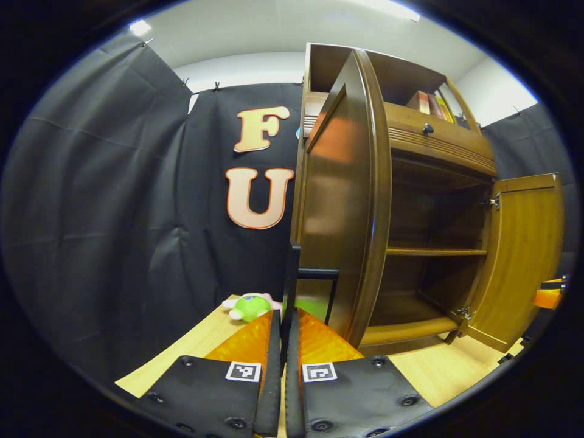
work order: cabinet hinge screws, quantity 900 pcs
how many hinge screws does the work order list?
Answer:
900 pcs
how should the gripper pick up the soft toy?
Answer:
squeeze it gently around the middle
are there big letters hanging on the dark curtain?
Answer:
yes, there are big letters on it.
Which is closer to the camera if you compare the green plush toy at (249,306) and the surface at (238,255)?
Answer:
the green plush toy at (249,306)
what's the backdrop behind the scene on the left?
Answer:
black fabric curtains
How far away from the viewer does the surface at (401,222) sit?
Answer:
757 mm
